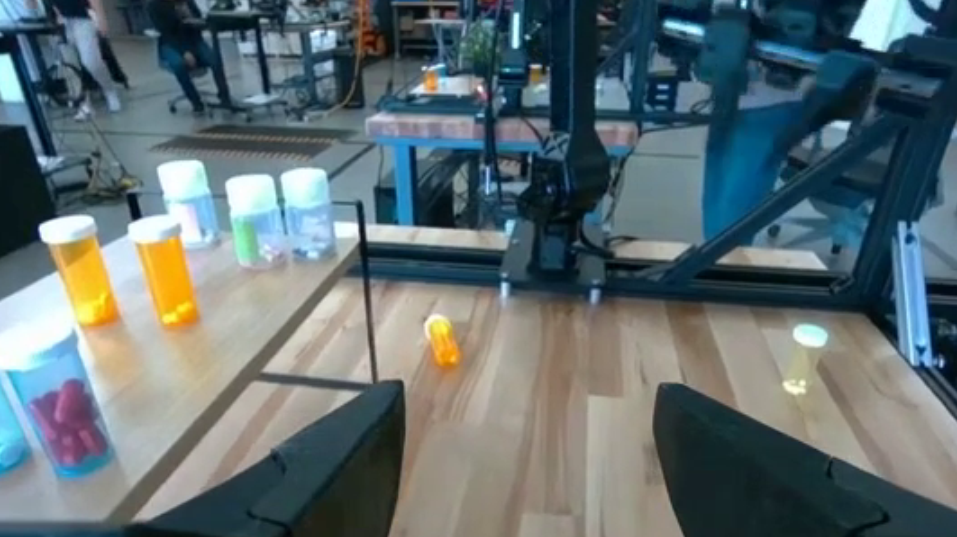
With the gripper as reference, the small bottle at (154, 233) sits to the left.
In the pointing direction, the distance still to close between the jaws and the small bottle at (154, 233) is 0.225 m.
